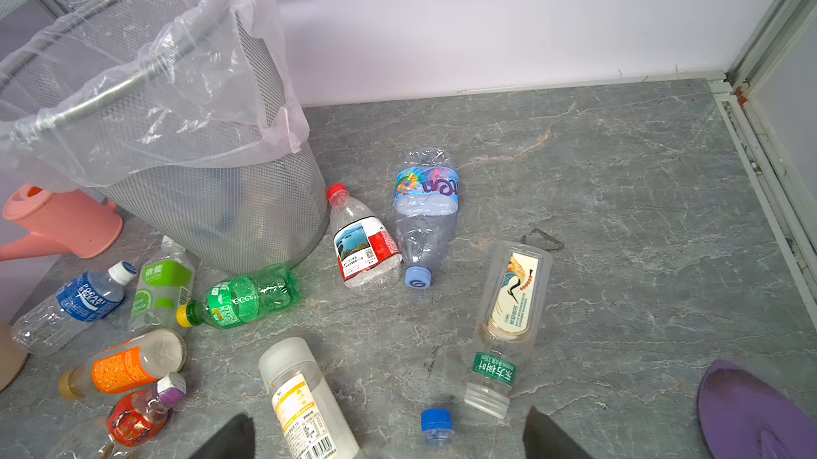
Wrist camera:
### Pick the item nearer the photo's right edge: the purple trowel or the green bottle at (241, 300)?
the purple trowel

### If a cursor moved straight across the picture from left to right, would it pass the purple trowel before the green bottle at (241, 300)?
no

### Relative to the green bottle at (241, 300), does the purple trowel belong to the background or the foreground of the shot?
the foreground

### Suppose the picture is drawn on a screen starting at its top row. Which shows up first, the purple trowel or the green bottle at (241, 300)?
the green bottle

